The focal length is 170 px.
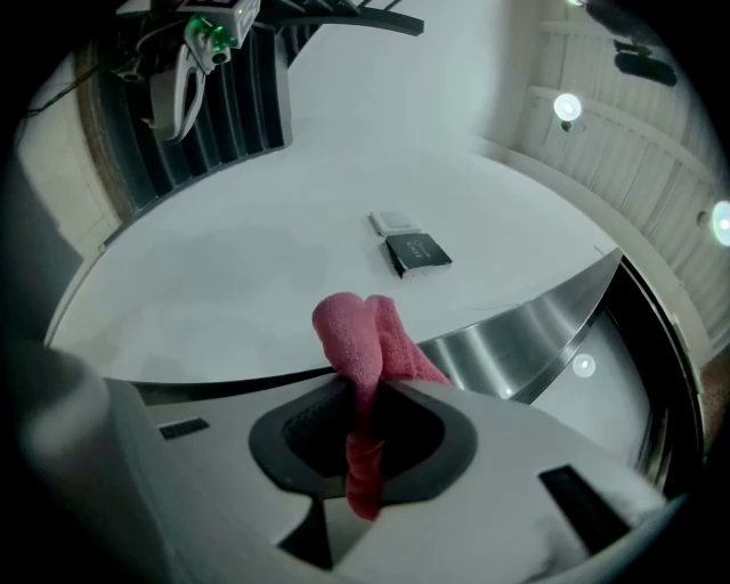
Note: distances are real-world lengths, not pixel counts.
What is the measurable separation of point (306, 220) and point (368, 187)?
252 mm

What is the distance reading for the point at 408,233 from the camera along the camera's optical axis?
315mm

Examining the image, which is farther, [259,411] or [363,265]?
[363,265]

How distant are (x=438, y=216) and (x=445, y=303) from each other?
0.859 ft

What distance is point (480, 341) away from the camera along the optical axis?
137 millimetres

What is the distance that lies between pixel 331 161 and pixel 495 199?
0.759m

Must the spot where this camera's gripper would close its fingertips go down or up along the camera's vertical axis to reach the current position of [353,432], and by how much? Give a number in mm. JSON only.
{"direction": "down", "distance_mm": 47}

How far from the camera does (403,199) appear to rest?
1.427 feet

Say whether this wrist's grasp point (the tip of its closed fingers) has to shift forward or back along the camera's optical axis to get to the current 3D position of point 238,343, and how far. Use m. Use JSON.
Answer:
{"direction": "forward", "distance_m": 0.058}

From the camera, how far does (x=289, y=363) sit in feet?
0.516

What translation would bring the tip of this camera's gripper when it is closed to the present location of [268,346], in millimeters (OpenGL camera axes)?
(-101, -15, -61)

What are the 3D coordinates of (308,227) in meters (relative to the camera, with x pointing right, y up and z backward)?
(-0.116, 0.115, -0.324)

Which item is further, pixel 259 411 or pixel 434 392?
pixel 434 392

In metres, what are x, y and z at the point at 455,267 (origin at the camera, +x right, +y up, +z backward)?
(0.147, 0.028, -0.262)

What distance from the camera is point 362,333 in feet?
0.339

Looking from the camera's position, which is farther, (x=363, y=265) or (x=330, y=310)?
(x=363, y=265)

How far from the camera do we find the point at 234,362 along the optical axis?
5.93 inches

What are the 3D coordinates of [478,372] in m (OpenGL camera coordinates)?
(0.094, -0.074, -0.119)

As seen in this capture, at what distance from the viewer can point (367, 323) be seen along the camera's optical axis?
0.355 feet

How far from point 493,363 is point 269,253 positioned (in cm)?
33.7

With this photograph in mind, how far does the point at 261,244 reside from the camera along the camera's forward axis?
0.285 metres

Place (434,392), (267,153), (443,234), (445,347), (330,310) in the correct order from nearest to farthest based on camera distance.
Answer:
(434,392), (330,310), (445,347), (443,234), (267,153)

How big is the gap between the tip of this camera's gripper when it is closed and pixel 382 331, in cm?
2.9

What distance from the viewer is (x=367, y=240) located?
30.0 centimetres

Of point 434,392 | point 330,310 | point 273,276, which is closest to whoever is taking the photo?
point 434,392

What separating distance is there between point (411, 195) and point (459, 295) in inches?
14.12

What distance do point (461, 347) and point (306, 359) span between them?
149 millimetres
